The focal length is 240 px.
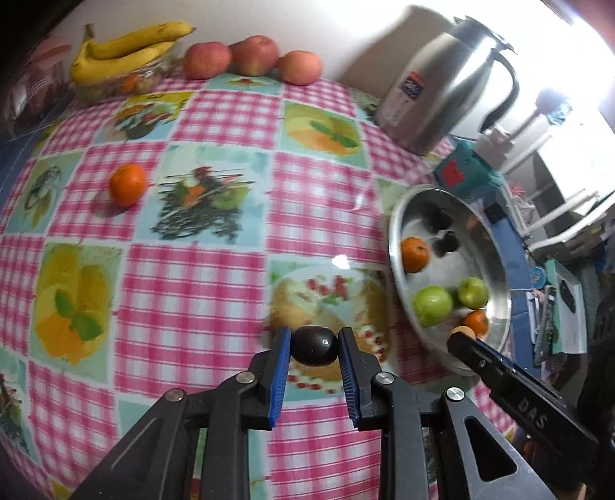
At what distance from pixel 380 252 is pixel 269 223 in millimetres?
115

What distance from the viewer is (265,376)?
7.5 centimetres

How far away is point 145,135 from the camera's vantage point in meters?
0.190

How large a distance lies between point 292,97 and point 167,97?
186 mm

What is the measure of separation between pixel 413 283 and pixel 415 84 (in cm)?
28.3

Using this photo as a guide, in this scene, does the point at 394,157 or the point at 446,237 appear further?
the point at 394,157

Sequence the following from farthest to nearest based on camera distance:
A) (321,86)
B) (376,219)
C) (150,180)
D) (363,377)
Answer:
(321,86) → (376,219) → (150,180) → (363,377)

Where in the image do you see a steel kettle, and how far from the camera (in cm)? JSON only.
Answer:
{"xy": [441, 89], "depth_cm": 21.9}

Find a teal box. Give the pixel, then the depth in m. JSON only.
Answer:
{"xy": [466, 169], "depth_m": 0.266}

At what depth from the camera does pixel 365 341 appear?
19.9cm

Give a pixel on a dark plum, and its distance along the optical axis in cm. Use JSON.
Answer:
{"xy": [314, 345], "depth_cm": 11.0}

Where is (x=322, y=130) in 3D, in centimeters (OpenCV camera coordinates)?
(1.5, -18.5, 27.2)

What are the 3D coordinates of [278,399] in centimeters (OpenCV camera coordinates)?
(-1.1, 4.3, 7.1)

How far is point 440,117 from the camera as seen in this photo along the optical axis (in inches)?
10.35

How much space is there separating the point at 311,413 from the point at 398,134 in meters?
0.388

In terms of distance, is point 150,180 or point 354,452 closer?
point 354,452

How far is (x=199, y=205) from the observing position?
0.625 feet

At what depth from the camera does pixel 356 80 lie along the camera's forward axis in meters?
0.346

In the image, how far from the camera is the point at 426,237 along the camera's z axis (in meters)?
0.269

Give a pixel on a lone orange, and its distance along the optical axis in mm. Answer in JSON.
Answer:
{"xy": [128, 183], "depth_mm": 146}

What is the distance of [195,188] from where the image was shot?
194mm
